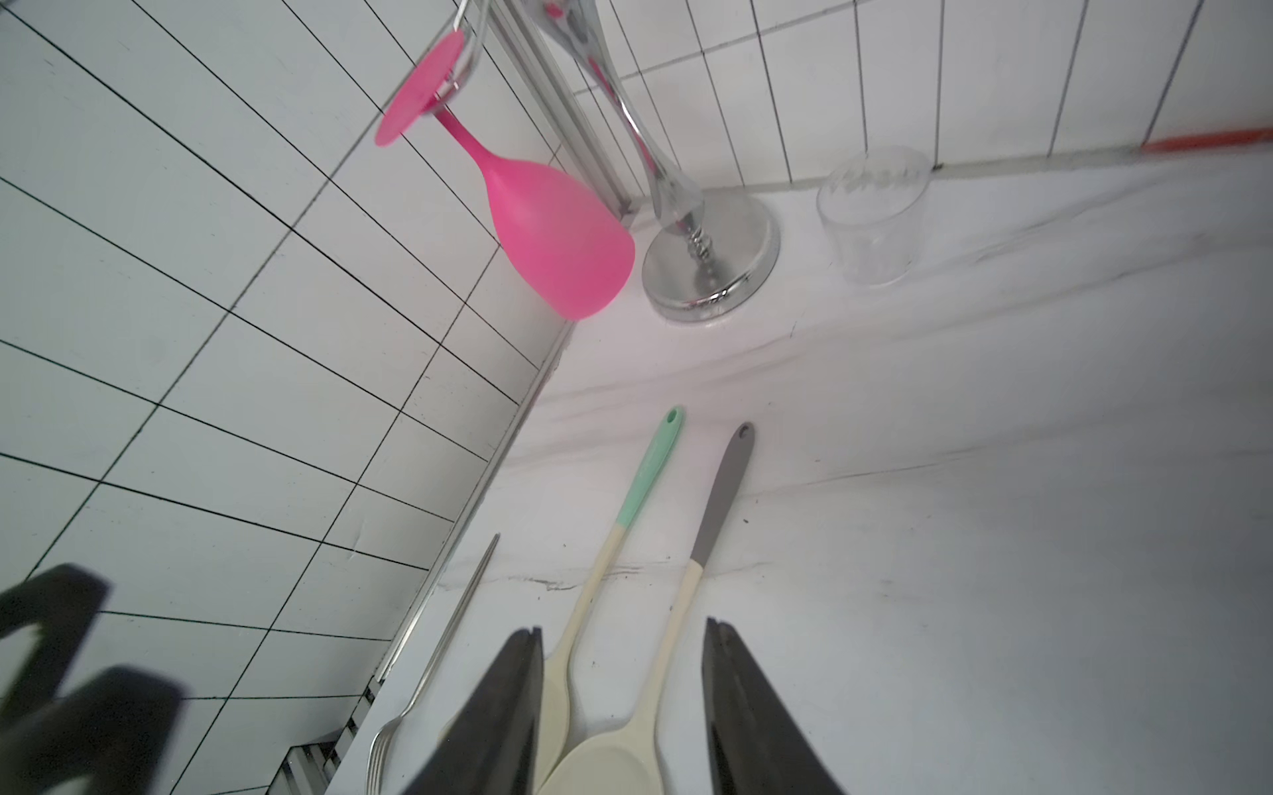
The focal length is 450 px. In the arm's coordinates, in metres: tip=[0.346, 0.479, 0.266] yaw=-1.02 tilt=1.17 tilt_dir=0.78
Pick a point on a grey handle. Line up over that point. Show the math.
Grey handle: at (736, 456)
Spot straight below the gripper: (817, 723)
Gap right in the image ≈ -0.019 m
Gap up in the image ≈ 0.170 m
Image right, in the arm's axes = (cos(yaw), sin(yaw)) = (cos(-1.02), sin(-1.02)) = (0.523, -0.852)
Image up, in the arm's axes = (-sin(yaw), cos(yaw)) = (0.852, 0.523)
Move = gap right · image right + gap up · image up = -0.019 · (0.523, -0.852) + 0.170 · (0.852, 0.523) = (0.135, 0.105) m
Goal = tip + move = (0.346, 0.479) + (0.135, 0.105) = (0.481, 0.584) m
Length of the move = √(0.135² + 0.105²) = 0.171 m
Lined up before moving (within 0.02 m)? 0.171 ≥ 0.02, so no
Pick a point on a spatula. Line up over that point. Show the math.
Spatula: at (612, 766)
Spot straight below the gripper: (817, 723)
Gap right in the image ≈ -0.141 m
Gap up in the image ≈ -0.020 m
Image right, in the arm's axes = (cos(yaw), sin(yaw)) = (cos(-1.02), sin(-1.02)) = (0.523, -0.852)
Image up, in the arm's axes = (-sin(yaw), cos(yaw)) = (0.852, 0.523)
Move = gap right · image right + gap up · image up = -0.141 · (0.523, -0.852) + (-0.020) · (0.852, 0.523) = (-0.091, 0.110) m
Goal = tip + move = (0.346, 0.479) + (-0.091, 0.110) = (0.255, 0.589) m
Length of the move = √((-0.091)² + 0.110²) = 0.143 m
Lined up before moving (within 0.02 m)? 0.143 ≥ 0.02, so no
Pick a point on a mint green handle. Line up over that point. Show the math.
Mint green handle: at (669, 428)
Spot straight below the gripper: (817, 723)
Gap right in the image ≈ -0.075 m
Gap up in the image ≈ 0.210 m
Image right, in the arm's axes = (cos(yaw), sin(yaw)) = (cos(-1.02), sin(-1.02)) = (0.523, -0.852)
Image up, in the arm's axes = (-sin(yaw), cos(yaw)) = (0.852, 0.523)
Move = gap right · image right + gap up · image up = -0.075 · (0.523, -0.852) + 0.210 · (0.852, 0.523) = (0.140, 0.174) m
Goal = tip + move = (0.346, 0.479) + (0.140, 0.174) = (0.486, 0.653) m
Length of the move = √(0.140² + 0.174²) = 0.223 m
Lined up before moving (within 0.02 m)? 0.223 ≥ 0.02, so no
